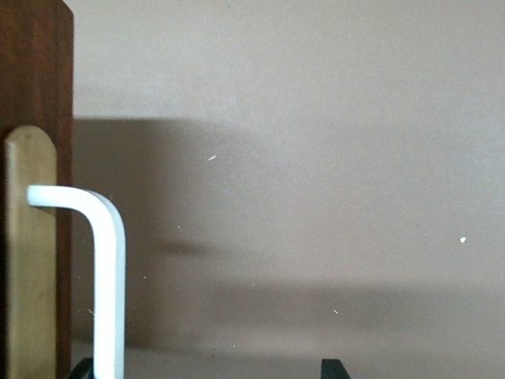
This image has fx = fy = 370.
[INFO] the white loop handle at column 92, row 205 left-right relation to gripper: Left
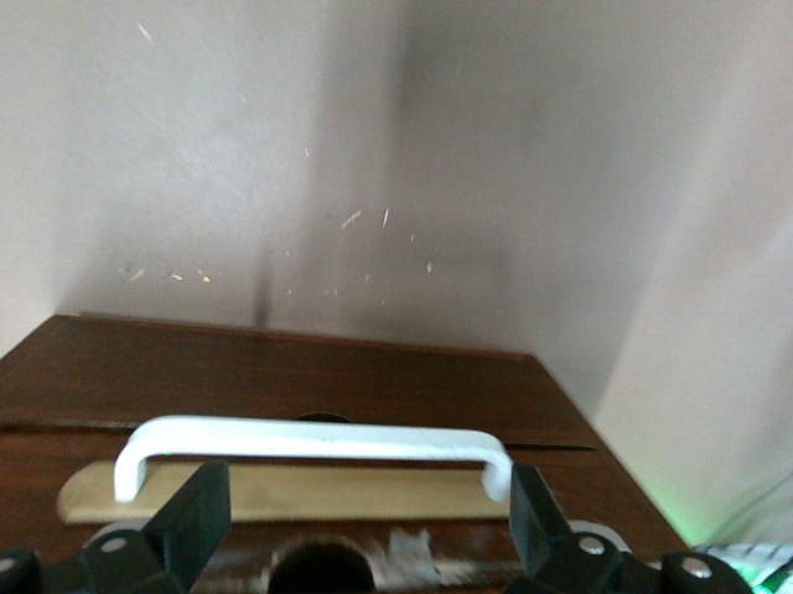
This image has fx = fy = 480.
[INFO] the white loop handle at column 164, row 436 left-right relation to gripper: Left
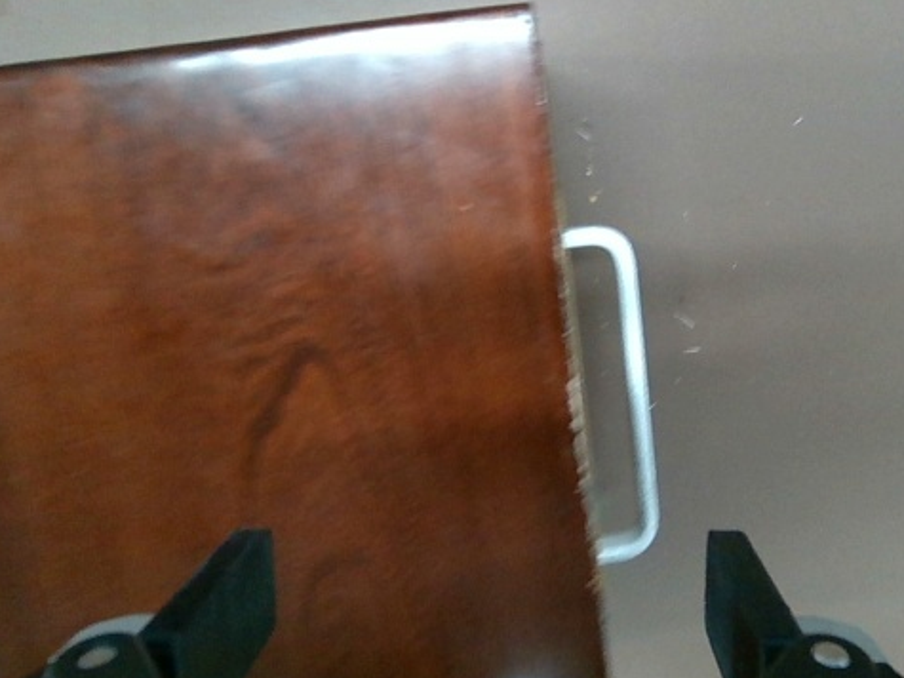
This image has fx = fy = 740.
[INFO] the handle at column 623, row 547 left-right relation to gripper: Right
